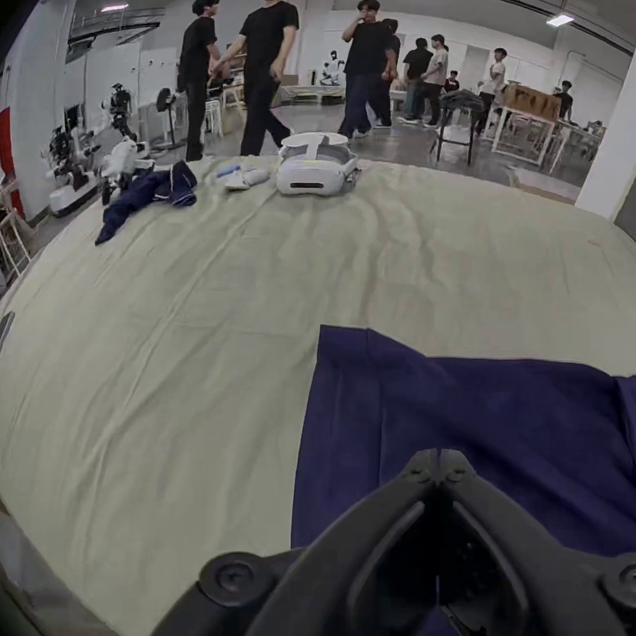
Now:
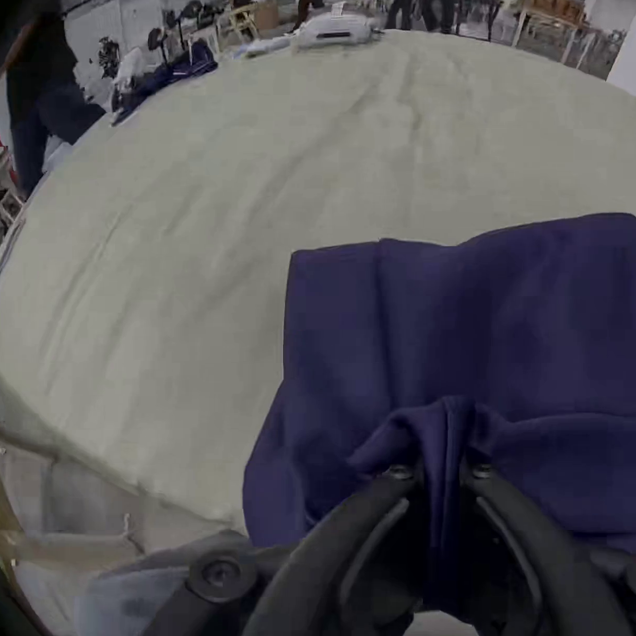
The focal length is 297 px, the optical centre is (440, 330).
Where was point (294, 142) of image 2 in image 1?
[254, 411]
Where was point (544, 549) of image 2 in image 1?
on the gripper
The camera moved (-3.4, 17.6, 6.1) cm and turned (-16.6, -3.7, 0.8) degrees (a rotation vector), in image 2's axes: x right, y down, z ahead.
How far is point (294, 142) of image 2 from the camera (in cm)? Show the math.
Match in image 1: (254, 411)
Lens distortion: too large to triangulate
Estimated depth ≈ 21.3 cm
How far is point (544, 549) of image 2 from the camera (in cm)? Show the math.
Match in image 1: it moves with the camera, so can't triangulate
Estimated depth ≈ 5.4 cm
